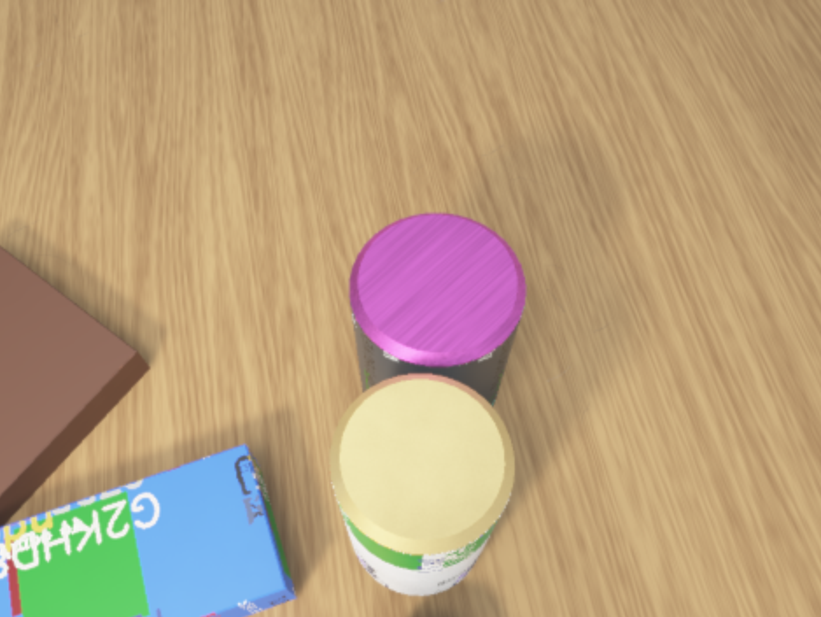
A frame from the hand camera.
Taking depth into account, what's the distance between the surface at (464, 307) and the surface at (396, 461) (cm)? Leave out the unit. 7.4
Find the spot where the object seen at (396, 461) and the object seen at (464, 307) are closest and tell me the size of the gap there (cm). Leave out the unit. 0.8
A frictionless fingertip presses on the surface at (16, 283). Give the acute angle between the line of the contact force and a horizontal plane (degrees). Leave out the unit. 90
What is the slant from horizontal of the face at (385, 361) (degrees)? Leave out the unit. 90
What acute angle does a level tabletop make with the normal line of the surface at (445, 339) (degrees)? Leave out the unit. 90
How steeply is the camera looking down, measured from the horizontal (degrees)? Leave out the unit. 62
